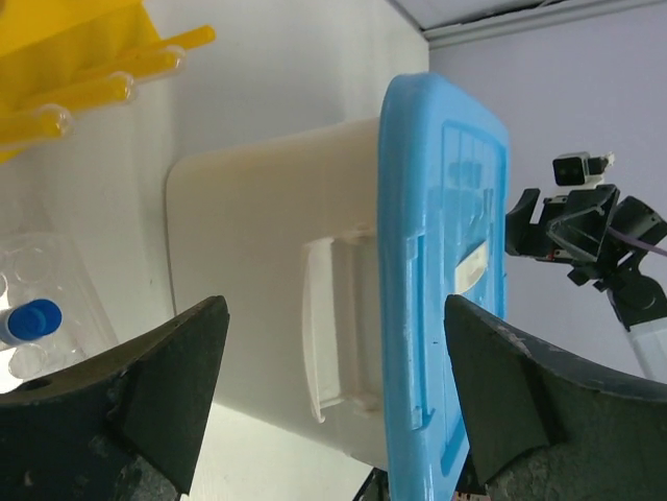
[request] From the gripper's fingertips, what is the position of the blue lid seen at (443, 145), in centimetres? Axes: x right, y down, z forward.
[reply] (5.3, -7.0, 5.0)
